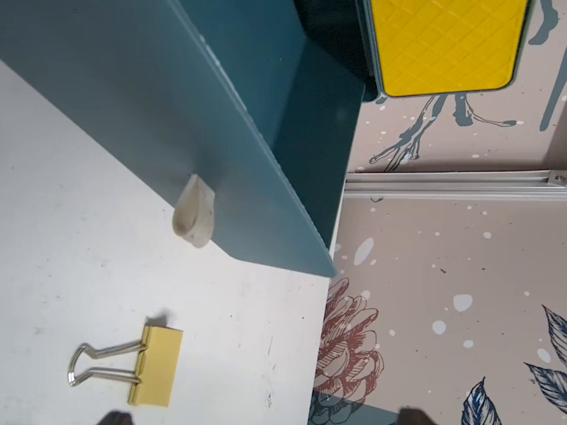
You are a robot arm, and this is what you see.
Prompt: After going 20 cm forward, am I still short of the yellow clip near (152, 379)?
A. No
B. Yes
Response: A.

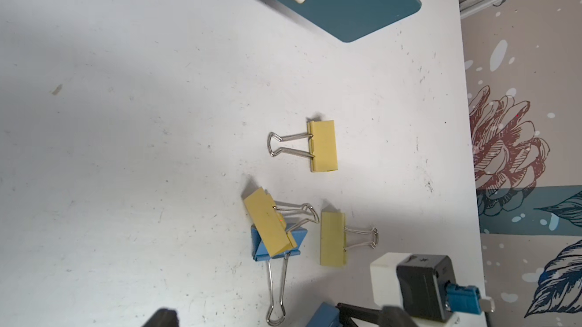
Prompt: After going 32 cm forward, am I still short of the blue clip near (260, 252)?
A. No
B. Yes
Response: A.

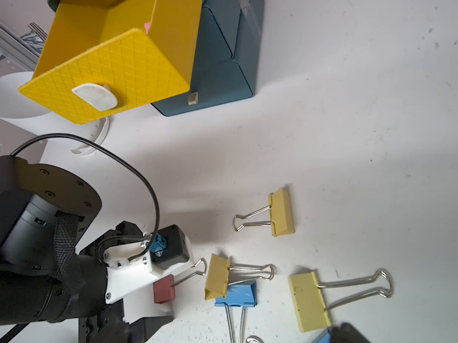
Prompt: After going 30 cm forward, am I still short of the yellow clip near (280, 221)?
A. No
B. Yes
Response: A.

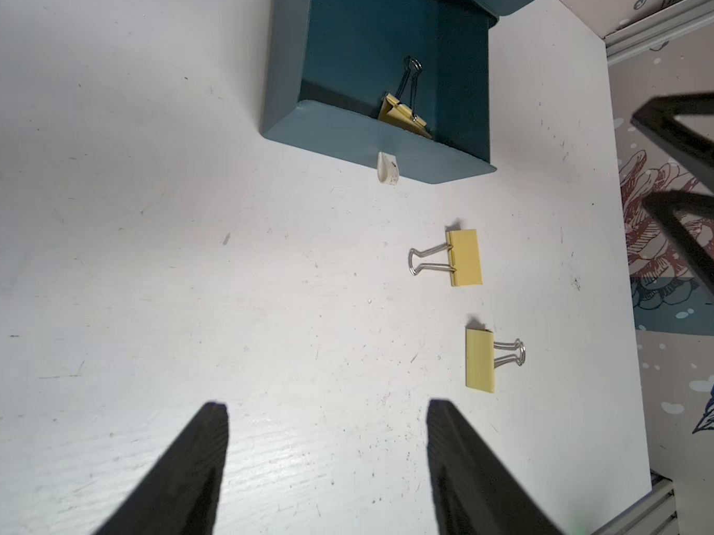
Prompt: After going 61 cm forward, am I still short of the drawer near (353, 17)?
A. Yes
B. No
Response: B.

